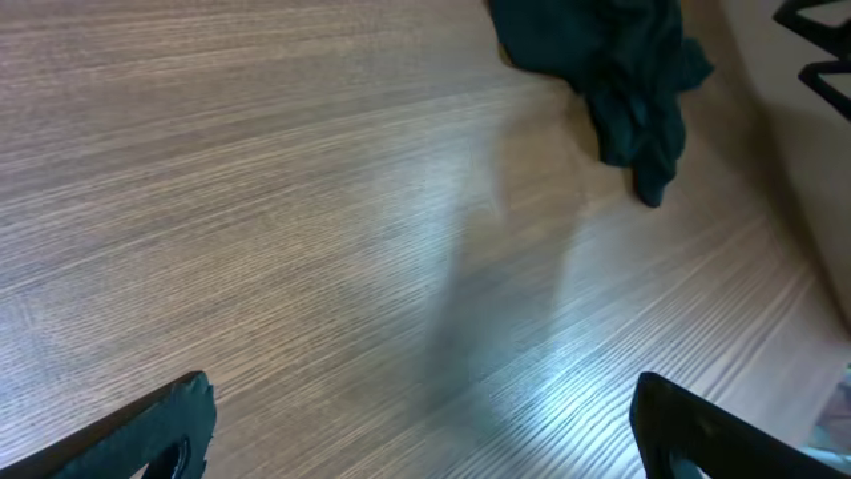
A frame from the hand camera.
Question: Approach-axis distance from fingertips to the dark cloth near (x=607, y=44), please. I need it in cm. Answer in JSON.
Answer: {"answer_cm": 40.0}

Question: Side offset from my fingertips to the dark cloth? I need it in cm. Answer in JSON. Positive means left.
Answer: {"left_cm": -18.0}

Question: In the hand cam, gripper up or down to aim squarely at the dark cloth? Answer in JSON.
Answer: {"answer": "up"}

